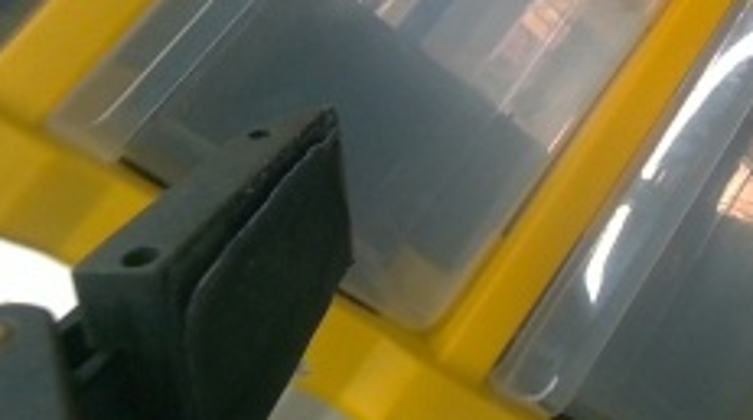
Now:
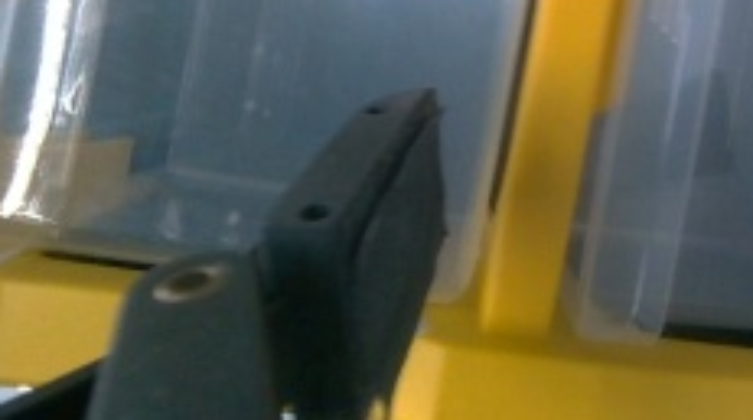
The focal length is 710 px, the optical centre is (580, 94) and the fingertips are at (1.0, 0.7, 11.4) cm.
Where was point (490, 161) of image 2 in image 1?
[487, 239]
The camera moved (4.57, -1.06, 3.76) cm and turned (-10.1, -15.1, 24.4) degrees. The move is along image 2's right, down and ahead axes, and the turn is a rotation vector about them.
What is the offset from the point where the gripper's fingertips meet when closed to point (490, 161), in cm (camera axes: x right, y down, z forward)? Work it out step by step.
Match in image 1: (487, 239)
Lens distortion: small
Corrected for the turn = (487, 239) rotated by (10.1, 15.1, -24.4) degrees = (711, 101)
Shift in x = 711 − 490 = 221 px
Pixels from centre = 711 − 580 = 131 px
Depth = (focal length × move right − pixels from centre × move ahead) ÷ shift = (710 × 4.57 − 131 × 3.76) ÷ 221 = (3244.7 − 492.56) ÷ 221 = 2752.14 ÷ 221 = 12.5 cm
Right of the camera = (x − centre x) × depth ÷ focal length = (490 − 580) × 12.5 ÷ 710 = -1.6 cm
Down from the camera = (y − centre y) × depth ÷ focal length = (161 − 94) × 12.5 ÷ 710 = 1.2 cm
Offset = (right, down, depth) − fingertips = (-1.6, 1.2, 12.5) − (1.0, 0.7, 11.4) = (-2.6, 0.5, 1.1) cm
Would closing now pinch that exact spot? maybe
